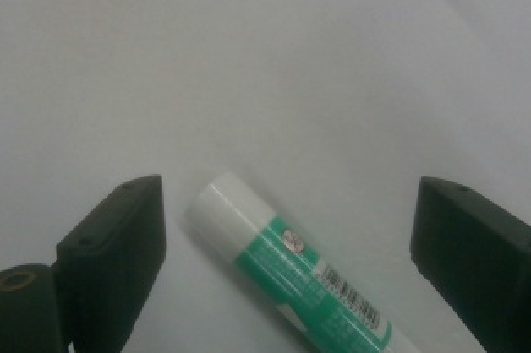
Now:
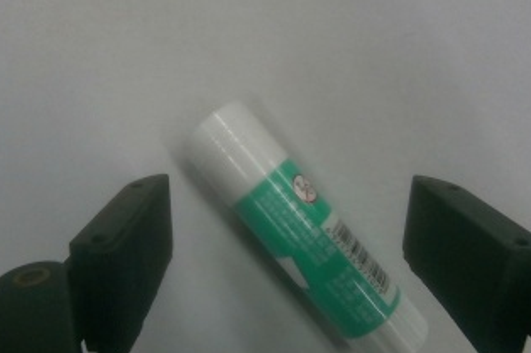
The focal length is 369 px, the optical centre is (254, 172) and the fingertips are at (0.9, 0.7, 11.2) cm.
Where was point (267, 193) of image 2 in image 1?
[261, 247]
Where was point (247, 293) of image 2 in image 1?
[254, 342]
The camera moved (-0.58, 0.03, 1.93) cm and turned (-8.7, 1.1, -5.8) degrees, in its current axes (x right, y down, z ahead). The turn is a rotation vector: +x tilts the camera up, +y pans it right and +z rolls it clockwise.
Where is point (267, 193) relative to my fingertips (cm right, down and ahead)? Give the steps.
In image 1: (261, 247)
Lens distortion: small
Corrected for the turn = (261, 247) rotated by (8.7, -1.1, 5.8) degrees = (249, 190)
Disparity in x = 249 - 267 = -18 px
Pixels from centre = 249 - 254 = -5 px
Depth = (focal length * move right - pixels from centre * move ahead) / disparity = (369 * (-0.58) - (-5) * 1.93) / (-18) = (-214.02 - (-9.65)) / (-18) = -204.37 / (-18) = 11.4 cm
Right of the camera = (x - centre x) * depth / focal length = (267 - 254) * 11.4 / 369 = 0.4 cm
Down from the camera = (y - centre y) * depth / focal length = (193 - 172) * 11.4 / 369 = 0.6 cm
Offset = (right, down, depth) - fingertips = (0.4, 0.6, 11.4) - (0.9, 0.7, 11.2) = (-0.5, -0.1, 0.2) cm
Between the fingers? yes
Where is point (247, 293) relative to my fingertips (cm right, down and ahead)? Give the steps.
In image 1: (254, 342)
Lens distortion: small, but there's too little parallax to triangulate reliably
Depth by eye ≈ 13.2 cm
Right of the camera = (x - centre x) * depth / focal length = (247 - 254) * 13.2 / 369 = -0.3 cm
Down from the camera = (y - centre y) * depth / focal length = (293 - 172) * 13.2 / 369 = 4.3 cm
Offset = (right, down, depth) - fingertips = (-0.3, 4.3, 13.2) - (0.9, 0.7, 11.2) = (-1.2, 3.6, 2.0) cm
Between the fingers? no
